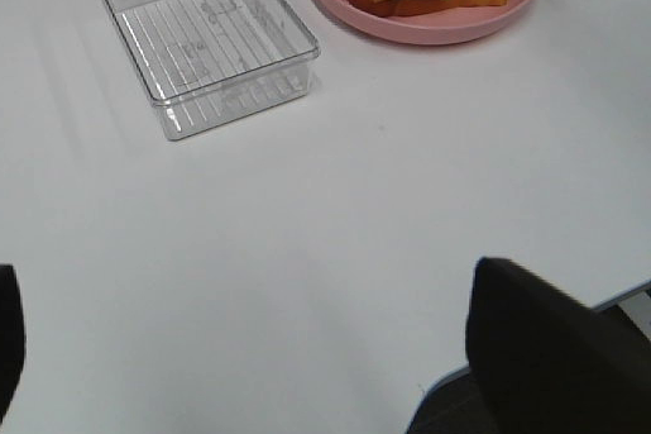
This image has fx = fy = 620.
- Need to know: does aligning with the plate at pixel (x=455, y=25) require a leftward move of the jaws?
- No.
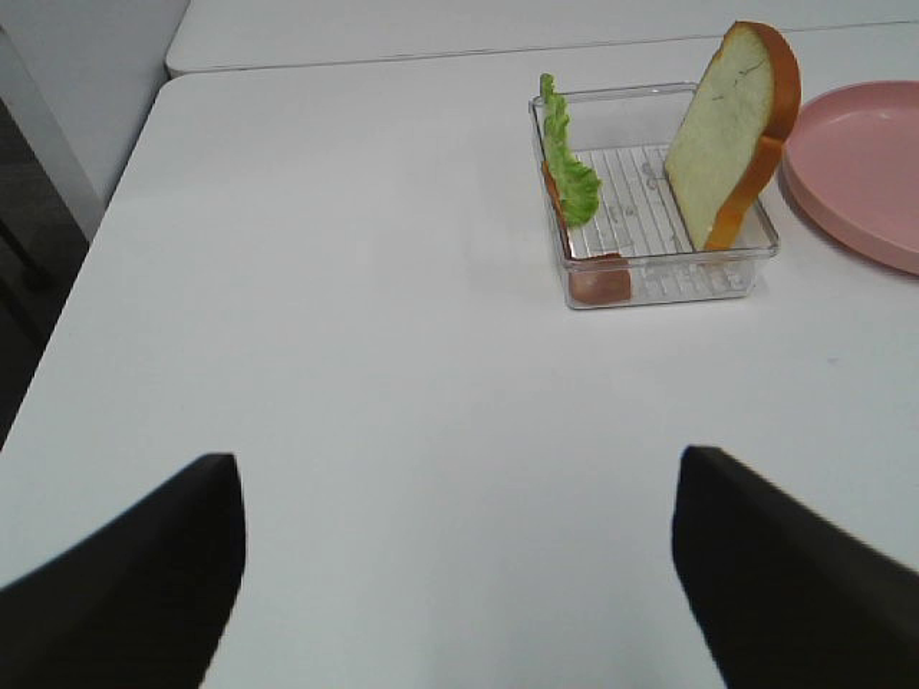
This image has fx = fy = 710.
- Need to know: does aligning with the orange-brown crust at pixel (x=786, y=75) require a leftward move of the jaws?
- No.
